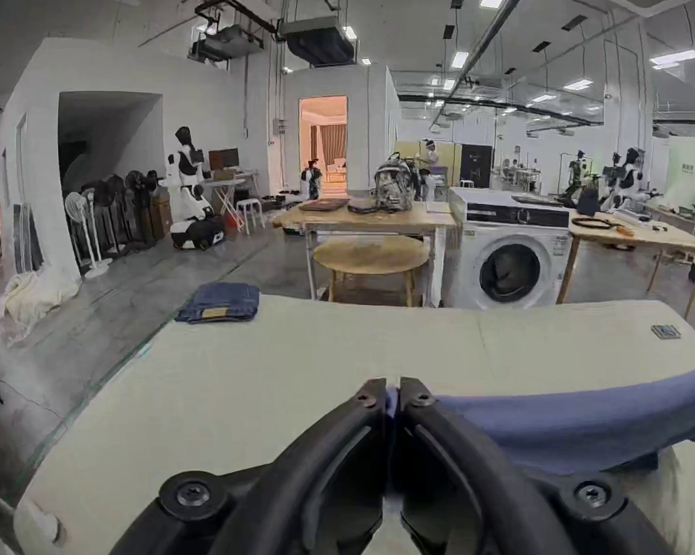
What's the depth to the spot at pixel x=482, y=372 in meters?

0.61 metres

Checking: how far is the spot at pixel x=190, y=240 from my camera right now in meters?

3.18 metres

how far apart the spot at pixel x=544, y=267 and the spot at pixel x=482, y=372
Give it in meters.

0.99 metres

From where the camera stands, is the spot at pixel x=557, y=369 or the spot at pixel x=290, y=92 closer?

the spot at pixel x=557, y=369

